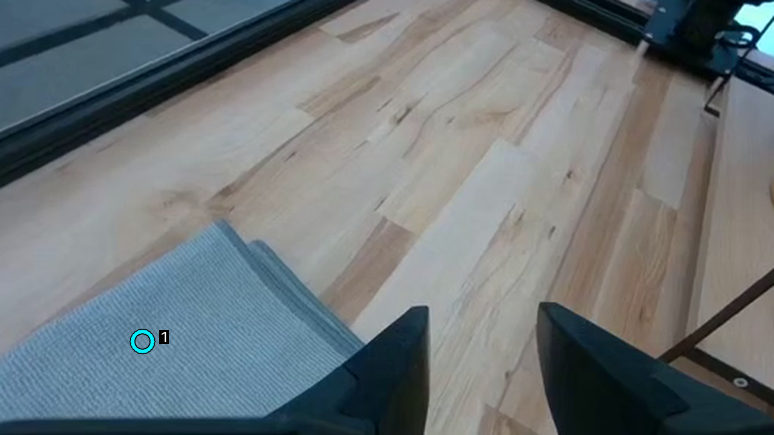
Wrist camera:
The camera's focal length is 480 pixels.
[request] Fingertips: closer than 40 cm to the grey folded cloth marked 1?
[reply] Yes
